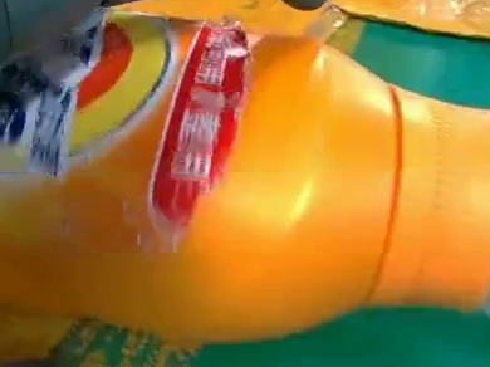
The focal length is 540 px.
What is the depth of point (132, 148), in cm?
11.8
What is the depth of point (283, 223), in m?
0.11
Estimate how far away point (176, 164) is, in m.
0.12
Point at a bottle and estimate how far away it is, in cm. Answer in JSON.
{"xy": [180, 181], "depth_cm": 11.7}
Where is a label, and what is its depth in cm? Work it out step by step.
Pixel: (209, 93)
Opposite edges: (169, 117), (235, 134)
Size in pixels = sqrt((235 - 169)**2 + (134 - 117)**2) = 68 px
Real size ~ 1.5 cm
Distance = focal length * real size / size in pixels = 540 * 1.5 / 68 = 11.9 cm
